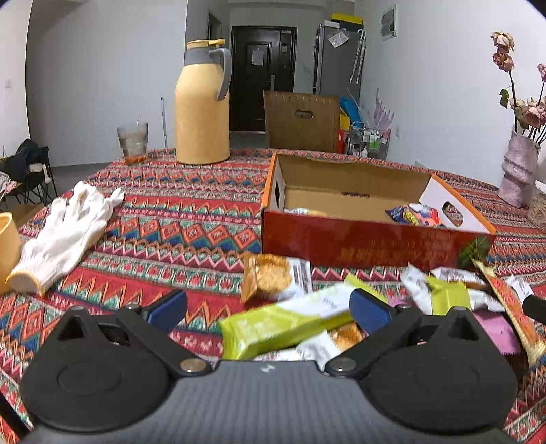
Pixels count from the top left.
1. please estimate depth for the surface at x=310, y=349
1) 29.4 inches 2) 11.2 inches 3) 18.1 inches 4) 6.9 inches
4)
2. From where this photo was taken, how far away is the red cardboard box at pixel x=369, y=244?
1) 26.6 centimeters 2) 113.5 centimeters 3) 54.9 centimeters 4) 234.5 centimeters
1)
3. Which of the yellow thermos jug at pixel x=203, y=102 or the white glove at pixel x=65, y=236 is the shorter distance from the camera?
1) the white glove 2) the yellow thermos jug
1)
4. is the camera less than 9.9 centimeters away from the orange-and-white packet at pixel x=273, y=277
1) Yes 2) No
2)
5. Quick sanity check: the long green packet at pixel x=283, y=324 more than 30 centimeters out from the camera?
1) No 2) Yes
1)
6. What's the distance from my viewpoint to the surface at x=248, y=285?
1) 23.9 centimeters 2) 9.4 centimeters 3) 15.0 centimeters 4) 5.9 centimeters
1)
